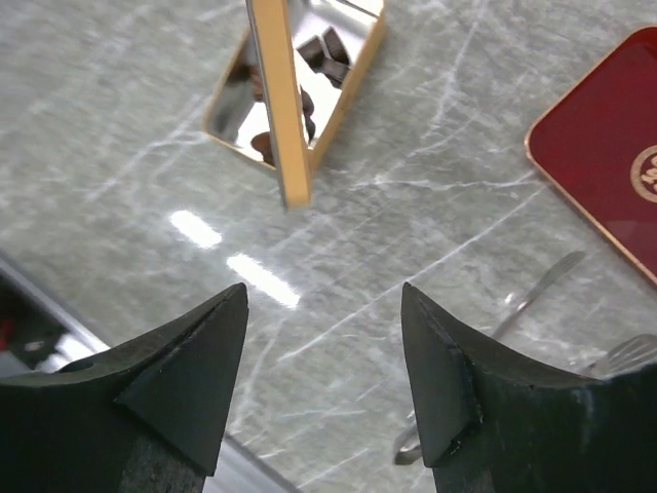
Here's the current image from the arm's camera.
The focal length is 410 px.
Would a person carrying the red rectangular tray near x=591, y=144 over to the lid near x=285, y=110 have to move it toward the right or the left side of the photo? left
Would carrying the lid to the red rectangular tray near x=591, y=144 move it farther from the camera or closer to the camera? farther
